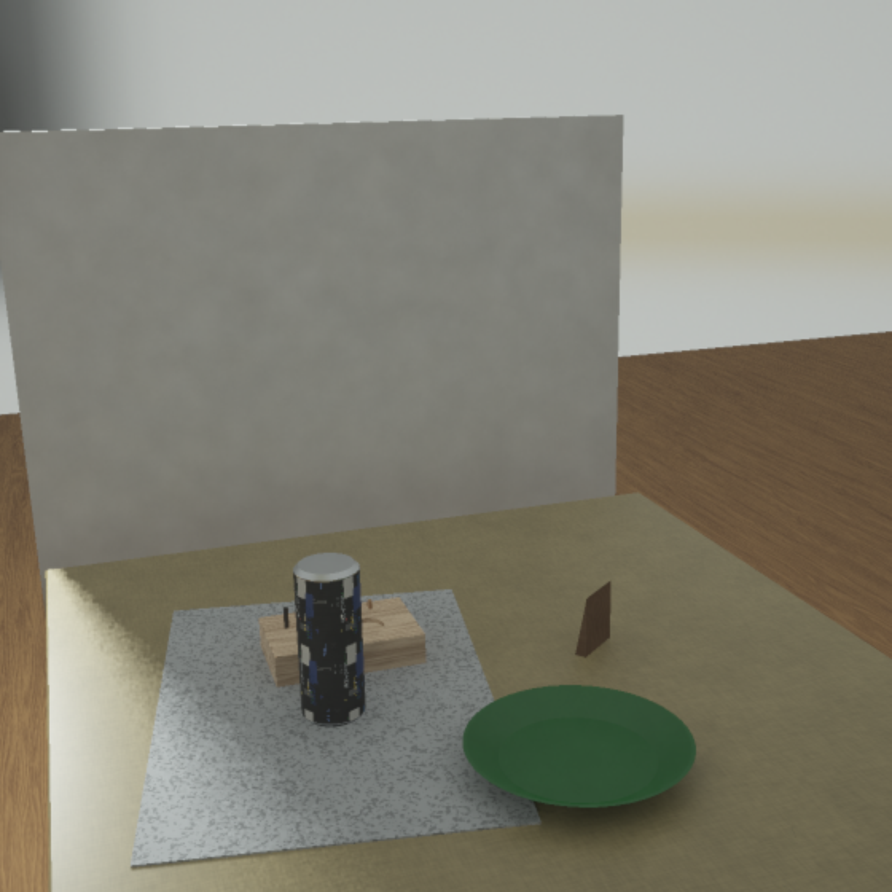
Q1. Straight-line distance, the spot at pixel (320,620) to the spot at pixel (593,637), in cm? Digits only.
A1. 28

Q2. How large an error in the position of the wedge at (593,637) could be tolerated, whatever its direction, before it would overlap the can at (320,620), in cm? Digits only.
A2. 21

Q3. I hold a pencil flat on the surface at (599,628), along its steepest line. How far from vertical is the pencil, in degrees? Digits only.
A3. 0

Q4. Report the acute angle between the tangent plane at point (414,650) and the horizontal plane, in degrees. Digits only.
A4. 90

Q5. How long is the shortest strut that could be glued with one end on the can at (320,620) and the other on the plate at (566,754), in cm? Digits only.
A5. 10

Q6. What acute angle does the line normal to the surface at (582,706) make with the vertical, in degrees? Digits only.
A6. 31

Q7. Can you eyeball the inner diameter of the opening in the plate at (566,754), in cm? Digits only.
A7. 17

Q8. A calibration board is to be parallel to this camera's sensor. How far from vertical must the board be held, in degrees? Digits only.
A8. 17

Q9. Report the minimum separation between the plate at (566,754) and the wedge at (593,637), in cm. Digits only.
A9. 9

